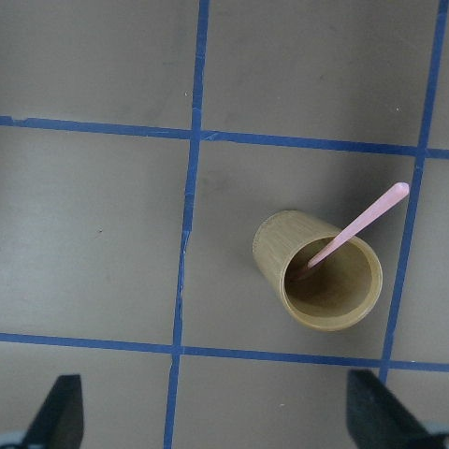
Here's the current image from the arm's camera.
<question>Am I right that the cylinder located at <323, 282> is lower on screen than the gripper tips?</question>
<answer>No.</answer>
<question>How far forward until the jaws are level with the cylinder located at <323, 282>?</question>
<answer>0.275 metres.</answer>
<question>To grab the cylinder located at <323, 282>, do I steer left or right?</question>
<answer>Right.</answer>
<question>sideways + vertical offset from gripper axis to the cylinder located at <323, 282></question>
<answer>Right: 0.131 metres; down: 0.030 metres.</answer>
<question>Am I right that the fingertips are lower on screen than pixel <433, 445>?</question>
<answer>No.</answer>
